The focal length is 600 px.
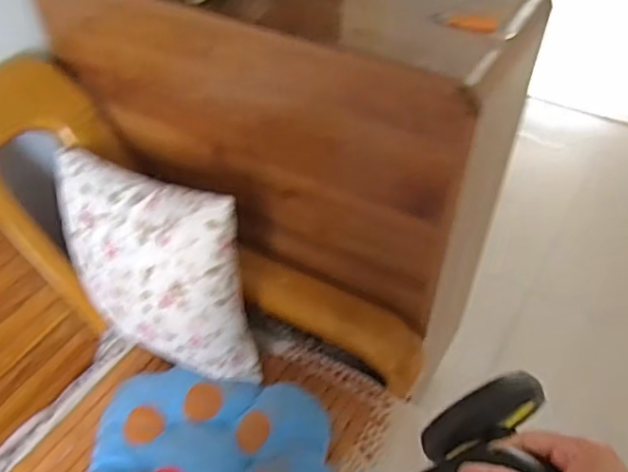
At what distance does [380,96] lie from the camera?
2.610ft

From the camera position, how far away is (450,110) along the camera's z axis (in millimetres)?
754

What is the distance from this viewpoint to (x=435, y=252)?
0.939 metres

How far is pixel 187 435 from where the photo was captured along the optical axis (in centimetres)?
97.2

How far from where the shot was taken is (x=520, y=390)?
63.1 cm

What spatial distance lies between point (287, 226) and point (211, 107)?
0.236 meters

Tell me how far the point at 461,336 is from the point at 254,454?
960 mm

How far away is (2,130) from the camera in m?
1.022

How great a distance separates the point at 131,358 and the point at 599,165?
173.2 centimetres

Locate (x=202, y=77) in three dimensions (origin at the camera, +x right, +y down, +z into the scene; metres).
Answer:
(-0.176, -0.250, 0.976)

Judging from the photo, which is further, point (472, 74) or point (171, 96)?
point (171, 96)

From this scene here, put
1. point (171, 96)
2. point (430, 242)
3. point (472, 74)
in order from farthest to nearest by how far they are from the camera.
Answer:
1. point (171, 96)
2. point (430, 242)
3. point (472, 74)

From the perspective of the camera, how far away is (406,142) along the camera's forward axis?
82.2 centimetres

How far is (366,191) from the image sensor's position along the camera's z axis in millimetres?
931

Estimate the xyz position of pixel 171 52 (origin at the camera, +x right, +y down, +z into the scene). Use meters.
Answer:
(-0.226, -0.288, 0.978)

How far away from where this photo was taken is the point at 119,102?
1095mm

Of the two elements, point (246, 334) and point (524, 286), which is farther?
point (524, 286)

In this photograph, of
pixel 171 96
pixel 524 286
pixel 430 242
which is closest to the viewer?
pixel 430 242

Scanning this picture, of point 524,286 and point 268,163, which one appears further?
point 524,286

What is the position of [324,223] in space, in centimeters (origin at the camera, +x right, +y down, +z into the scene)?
(1.8, -2.0, 101.8)

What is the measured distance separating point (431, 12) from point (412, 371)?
56.9 centimetres

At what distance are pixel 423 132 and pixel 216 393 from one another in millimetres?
548

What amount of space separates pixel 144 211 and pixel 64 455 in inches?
17.28
